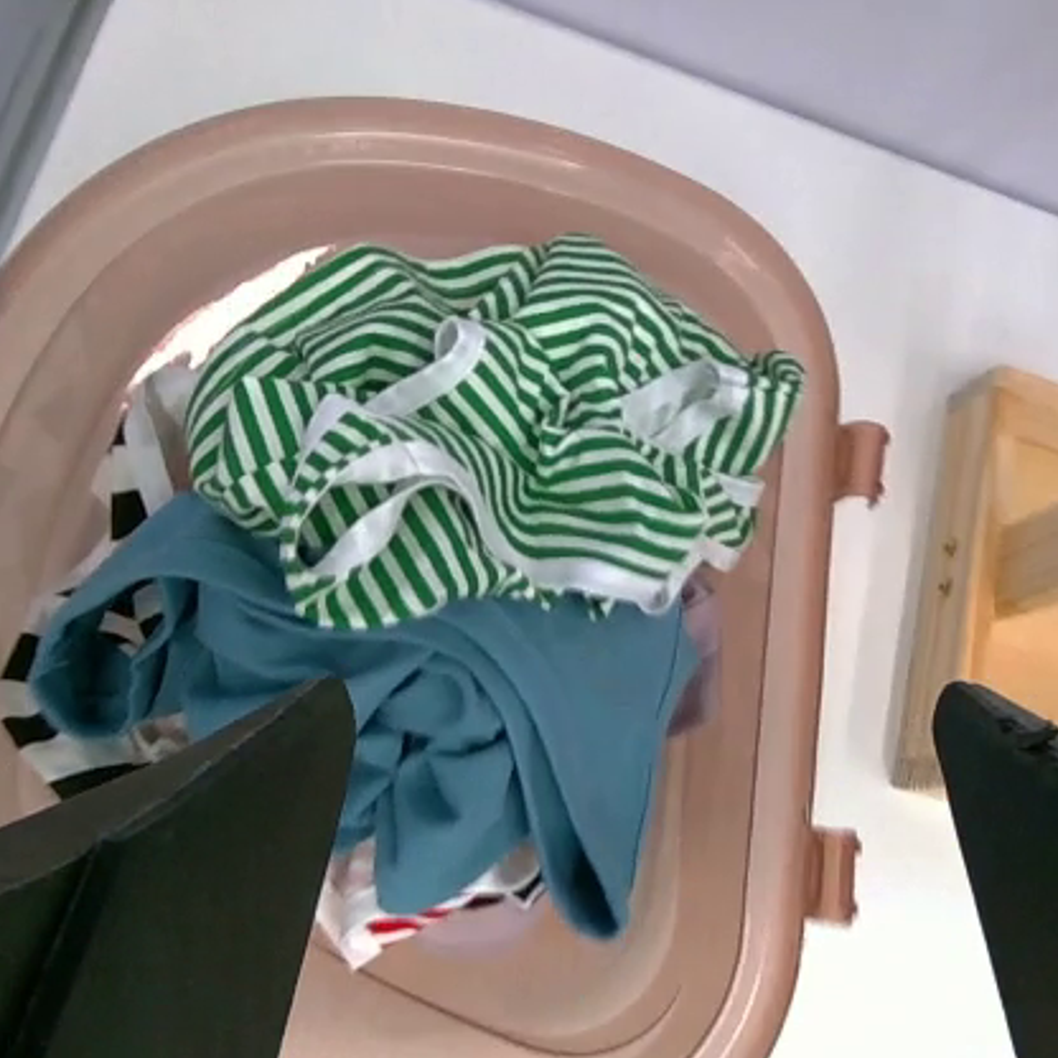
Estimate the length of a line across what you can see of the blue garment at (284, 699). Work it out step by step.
Actual size ≈ 22.6 cm
Edge pixels: (39, 643), (649, 784)
Apparent size = √((649 − 39)² + (784 − 643)²) = 626 px
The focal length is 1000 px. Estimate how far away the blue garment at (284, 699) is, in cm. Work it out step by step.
Depth = focal length × actual size / apparent size = 1000 × 22.6 / 626 = 36.1 cm
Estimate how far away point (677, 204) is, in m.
0.462
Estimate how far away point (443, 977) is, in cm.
43.1
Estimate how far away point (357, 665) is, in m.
0.336
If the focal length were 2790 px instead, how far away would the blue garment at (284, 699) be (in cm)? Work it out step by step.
Depth = focal length × actual size / apparent size = 2790 × 22.6 / 626 = 100.7 cm
